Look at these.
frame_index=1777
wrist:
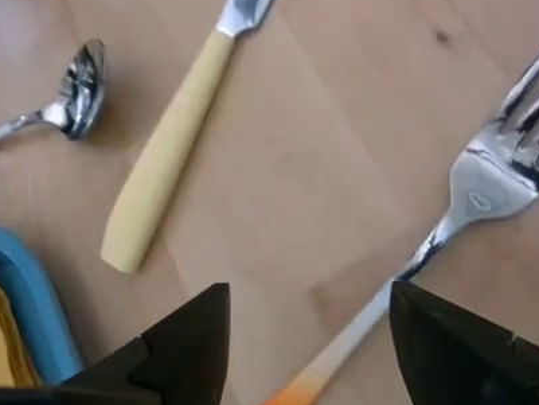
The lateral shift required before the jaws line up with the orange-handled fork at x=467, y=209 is 50 millimeters to the right.
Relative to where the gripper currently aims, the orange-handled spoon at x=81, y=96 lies 93 millimeters to the left and 42 millimeters up.
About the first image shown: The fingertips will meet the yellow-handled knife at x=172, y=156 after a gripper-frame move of 49 millimeters to the left, 19 millimeters up and 82 millimeters forward.
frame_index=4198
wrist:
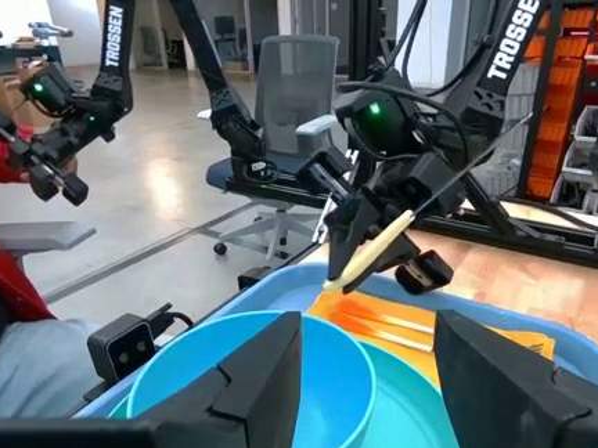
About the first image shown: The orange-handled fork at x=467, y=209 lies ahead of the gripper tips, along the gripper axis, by 28 millimeters.
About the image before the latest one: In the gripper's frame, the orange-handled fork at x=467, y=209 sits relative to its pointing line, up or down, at 14 millimeters up.
